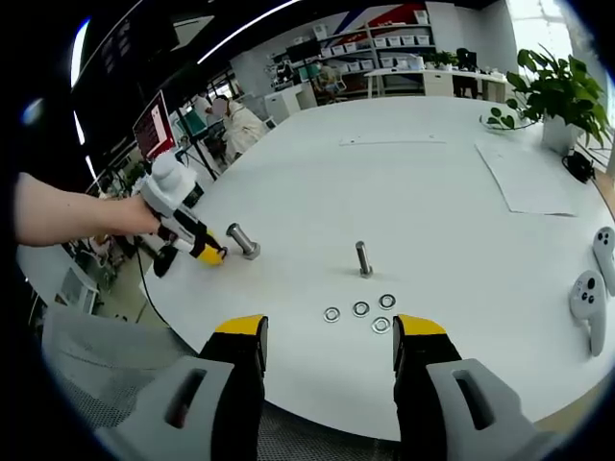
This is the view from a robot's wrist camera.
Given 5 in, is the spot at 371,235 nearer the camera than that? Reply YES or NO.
NO
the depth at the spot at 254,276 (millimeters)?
Its depth is about 302 mm.
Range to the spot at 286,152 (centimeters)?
The spot at 286,152 sits about 62.3 cm away.
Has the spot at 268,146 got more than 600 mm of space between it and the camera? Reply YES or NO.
YES
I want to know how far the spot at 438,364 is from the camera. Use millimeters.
Around 53 mm.
